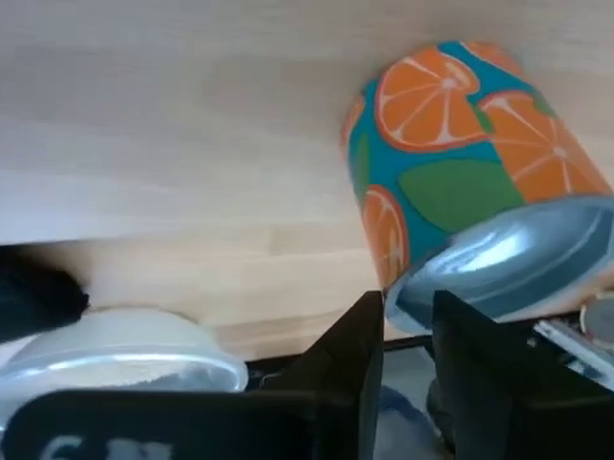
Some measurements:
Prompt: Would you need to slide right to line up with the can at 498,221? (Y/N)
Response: Y

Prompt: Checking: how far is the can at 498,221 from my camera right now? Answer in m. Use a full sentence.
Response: The depth of the can at 498,221 is 0.085 m.

